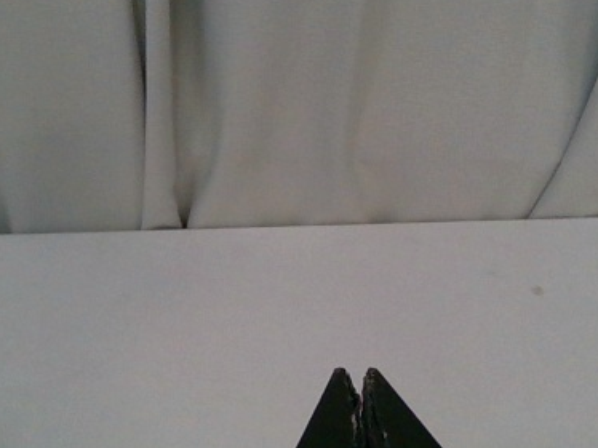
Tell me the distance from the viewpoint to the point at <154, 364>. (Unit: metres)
~0.386 metres
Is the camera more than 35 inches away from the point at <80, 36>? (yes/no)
no
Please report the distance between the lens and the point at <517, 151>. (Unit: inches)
~19.4 inches
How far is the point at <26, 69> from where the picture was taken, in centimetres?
~41.0 centimetres
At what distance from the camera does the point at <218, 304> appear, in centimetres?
~43.8 centimetres
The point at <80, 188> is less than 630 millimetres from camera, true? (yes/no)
yes
